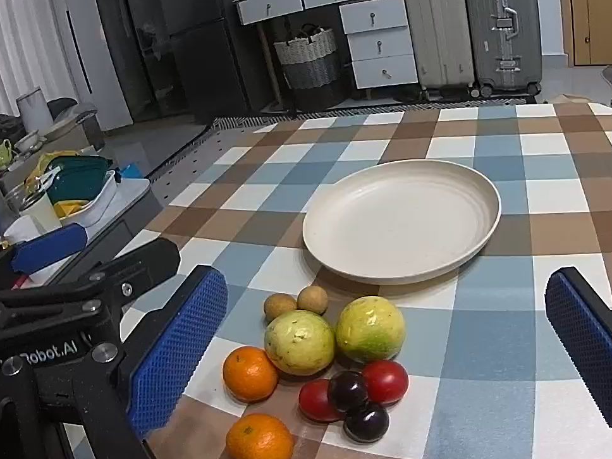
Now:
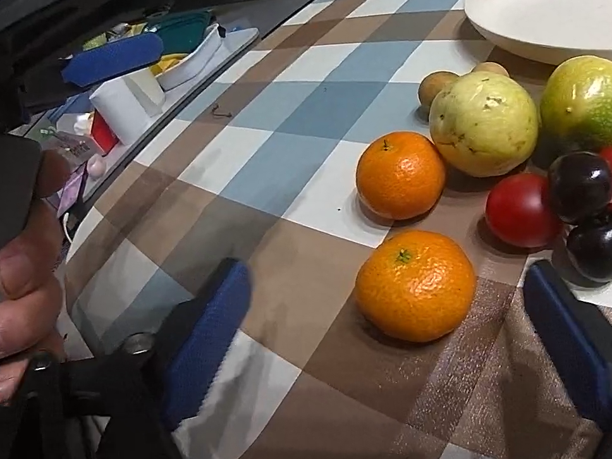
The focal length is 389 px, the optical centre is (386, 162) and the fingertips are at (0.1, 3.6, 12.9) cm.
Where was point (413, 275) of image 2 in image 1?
[253, 440]
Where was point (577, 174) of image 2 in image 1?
[346, 385]
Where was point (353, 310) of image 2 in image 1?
[228, 455]
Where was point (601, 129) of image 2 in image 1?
[369, 351]
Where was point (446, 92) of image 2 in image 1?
[272, 327]
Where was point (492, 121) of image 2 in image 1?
[297, 350]
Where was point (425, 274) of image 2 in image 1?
[259, 440]
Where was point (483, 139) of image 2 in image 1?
[293, 360]
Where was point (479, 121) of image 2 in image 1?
[289, 350]
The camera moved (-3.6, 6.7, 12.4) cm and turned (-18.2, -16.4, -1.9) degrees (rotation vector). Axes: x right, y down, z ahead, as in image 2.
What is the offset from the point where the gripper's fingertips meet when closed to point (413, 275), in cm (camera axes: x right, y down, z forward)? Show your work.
In image 1: (253, 440)
Lens distortion: too large to triangulate
Estimated depth: about 14.1 cm
Right of the camera = (x - centre x) * depth / focal length = (413 - 386) * 14.1 / 389 = 1.0 cm
Down from the camera = (y - centre y) * depth / focal length = (275 - 162) * 14.1 / 389 = 4.1 cm
From the fingertips = (right, down, depth) - fingertips = (1.0, 4.1, 14.1) - (0.1, 3.6, 12.9) = (0.9, 0.5, 1.2) cm
Between the fingers? maybe
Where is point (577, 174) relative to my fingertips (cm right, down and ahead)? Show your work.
In image 1: (346, 385)
Lens distortion: too large to triangulate
Estimated depth: about 13.9 cm
Right of the camera: about 7.5 cm
Down from the camera: about 0.5 cm
From the fingertips = (right, down, depth) - fingertips = (7.5, 0.5, 13.9) - (0.1, 3.6, 12.9) = (7.4, -3.1, 1.0) cm
Between the fingers? no
